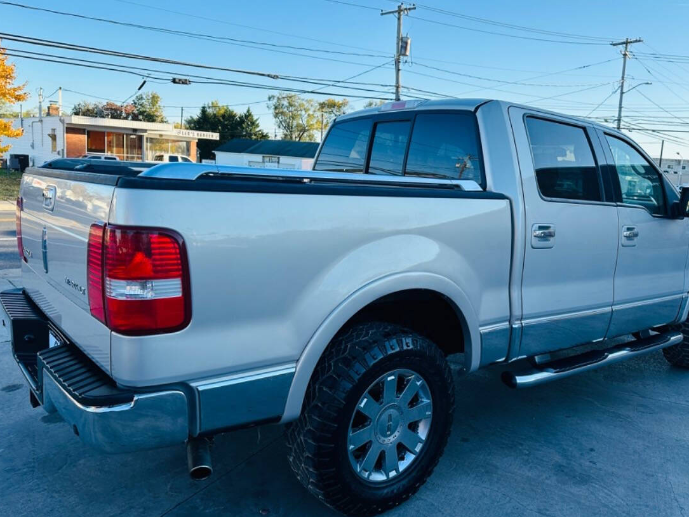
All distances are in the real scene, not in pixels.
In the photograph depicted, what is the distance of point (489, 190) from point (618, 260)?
1286 millimetres

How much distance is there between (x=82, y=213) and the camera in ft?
7.73

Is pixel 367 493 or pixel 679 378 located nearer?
pixel 367 493

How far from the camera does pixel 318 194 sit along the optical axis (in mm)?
2360

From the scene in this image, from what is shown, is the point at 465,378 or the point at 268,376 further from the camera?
the point at 465,378

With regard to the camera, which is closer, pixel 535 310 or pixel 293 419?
pixel 293 419

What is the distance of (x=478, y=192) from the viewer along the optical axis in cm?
303

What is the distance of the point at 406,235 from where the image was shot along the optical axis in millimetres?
2675

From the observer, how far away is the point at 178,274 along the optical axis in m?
2.07

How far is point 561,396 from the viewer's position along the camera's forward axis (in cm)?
436

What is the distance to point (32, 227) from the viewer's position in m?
3.13

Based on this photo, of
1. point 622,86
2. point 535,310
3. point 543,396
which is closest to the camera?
point 535,310

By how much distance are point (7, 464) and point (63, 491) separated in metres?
0.46

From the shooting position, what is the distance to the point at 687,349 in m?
4.74

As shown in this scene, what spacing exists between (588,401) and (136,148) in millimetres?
42680

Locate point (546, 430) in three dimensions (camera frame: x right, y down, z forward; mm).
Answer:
(1299, 1104, 3728)

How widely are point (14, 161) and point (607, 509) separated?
4786 centimetres

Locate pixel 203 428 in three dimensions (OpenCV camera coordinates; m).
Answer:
(-0.53, 0.64, 2.24)

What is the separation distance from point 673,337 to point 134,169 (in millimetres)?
3899

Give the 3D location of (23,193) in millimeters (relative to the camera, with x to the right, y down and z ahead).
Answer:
(-1757, -359, 3281)

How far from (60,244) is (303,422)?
1340 millimetres

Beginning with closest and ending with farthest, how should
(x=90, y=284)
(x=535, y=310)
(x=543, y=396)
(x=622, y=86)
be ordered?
(x=90, y=284)
(x=535, y=310)
(x=543, y=396)
(x=622, y=86)

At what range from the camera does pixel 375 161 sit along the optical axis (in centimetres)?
400
